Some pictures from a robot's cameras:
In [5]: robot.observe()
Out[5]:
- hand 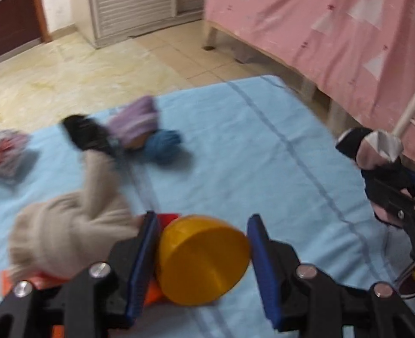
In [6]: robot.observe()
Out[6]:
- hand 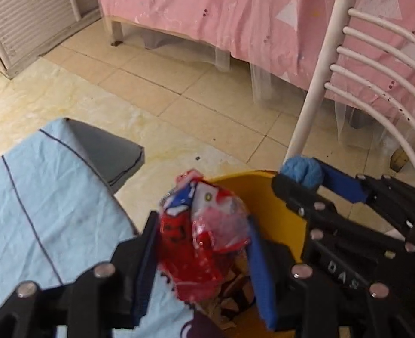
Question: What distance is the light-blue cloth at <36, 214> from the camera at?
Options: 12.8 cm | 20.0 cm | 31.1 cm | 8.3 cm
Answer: 20.0 cm

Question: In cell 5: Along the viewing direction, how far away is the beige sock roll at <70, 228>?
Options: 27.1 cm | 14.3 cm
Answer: 14.3 cm

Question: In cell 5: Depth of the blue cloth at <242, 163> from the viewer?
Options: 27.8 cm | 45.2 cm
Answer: 27.8 cm

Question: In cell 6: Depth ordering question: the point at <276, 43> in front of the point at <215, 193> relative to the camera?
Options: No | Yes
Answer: No

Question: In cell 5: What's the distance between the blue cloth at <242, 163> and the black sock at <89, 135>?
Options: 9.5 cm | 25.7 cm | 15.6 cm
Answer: 15.6 cm

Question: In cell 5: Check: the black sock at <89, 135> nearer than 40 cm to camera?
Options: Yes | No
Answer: Yes

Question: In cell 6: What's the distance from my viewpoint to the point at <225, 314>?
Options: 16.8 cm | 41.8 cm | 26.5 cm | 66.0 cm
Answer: 41.8 cm

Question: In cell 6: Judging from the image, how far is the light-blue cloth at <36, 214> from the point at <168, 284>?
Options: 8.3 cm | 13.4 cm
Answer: 13.4 cm

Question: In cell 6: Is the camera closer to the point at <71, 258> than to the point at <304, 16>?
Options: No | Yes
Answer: Yes

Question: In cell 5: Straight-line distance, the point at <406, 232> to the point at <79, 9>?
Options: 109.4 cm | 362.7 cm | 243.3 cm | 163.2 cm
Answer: 243.3 cm

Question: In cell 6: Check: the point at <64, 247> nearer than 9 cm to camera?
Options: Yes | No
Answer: No

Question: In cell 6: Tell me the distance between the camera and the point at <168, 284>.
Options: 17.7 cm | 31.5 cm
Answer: 17.7 cm

